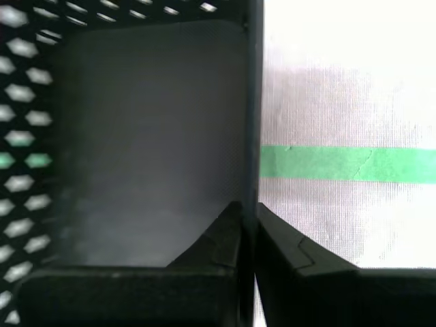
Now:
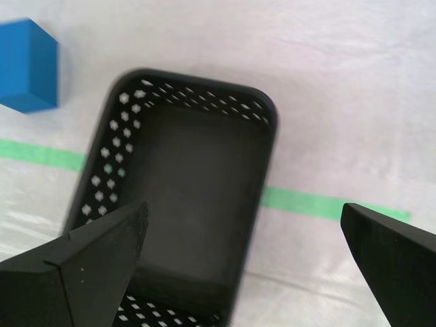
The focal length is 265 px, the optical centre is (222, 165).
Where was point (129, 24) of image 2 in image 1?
out of view
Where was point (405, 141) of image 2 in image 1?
out of view
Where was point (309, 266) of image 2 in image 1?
[351, 257]
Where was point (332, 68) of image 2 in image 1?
out of view
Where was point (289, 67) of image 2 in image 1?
out of view
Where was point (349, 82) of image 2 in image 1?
out of view
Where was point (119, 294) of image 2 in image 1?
on the gripper
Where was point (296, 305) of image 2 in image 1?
hidden
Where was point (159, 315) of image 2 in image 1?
out of view
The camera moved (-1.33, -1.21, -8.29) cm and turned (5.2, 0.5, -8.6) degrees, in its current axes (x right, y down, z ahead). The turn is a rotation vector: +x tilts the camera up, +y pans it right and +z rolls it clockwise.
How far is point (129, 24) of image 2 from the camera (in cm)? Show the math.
Same point in image 1: out of view, so can't triangulate
Depth by eye ≈ 28.5 cm
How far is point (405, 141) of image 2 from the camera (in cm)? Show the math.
Same point in image 1: out of view, so can't triangulate
Depth by eye ≈ 22.9 cm
